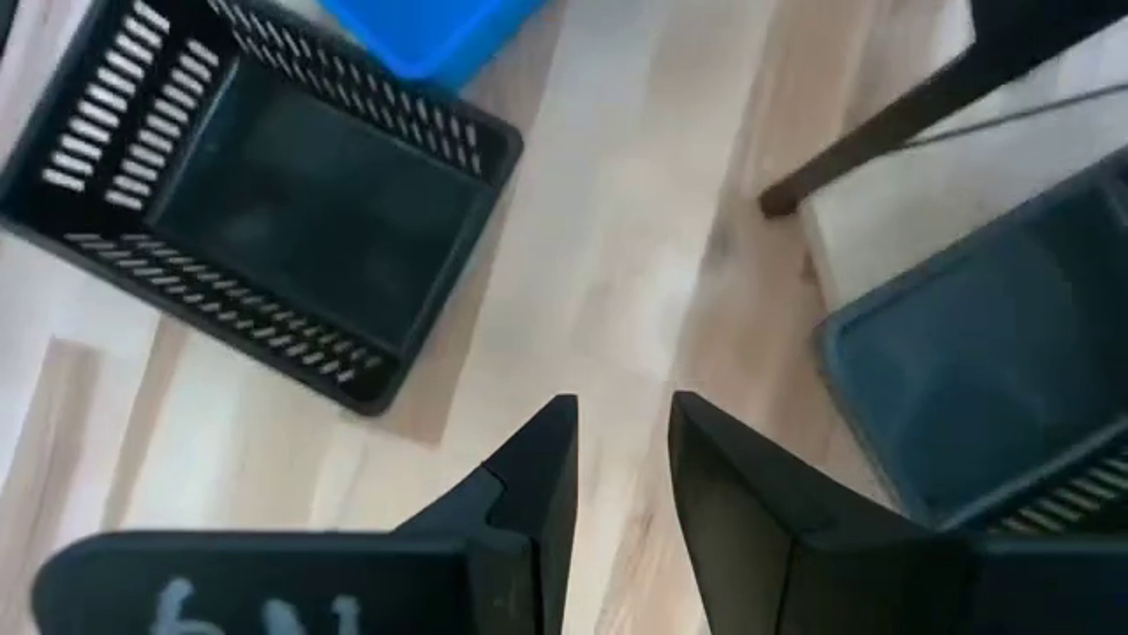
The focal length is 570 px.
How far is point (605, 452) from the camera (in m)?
0.251
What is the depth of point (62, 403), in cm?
24.7
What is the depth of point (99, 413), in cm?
24.7
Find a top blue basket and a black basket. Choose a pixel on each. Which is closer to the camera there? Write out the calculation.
Top blue basket: at (464, 29), depth ≈ 19.6 cm
Black basket: at (265, 182), depth ≈ 25.0 cm
Depths: 19.6 < 25.0
Closer: top blue basket
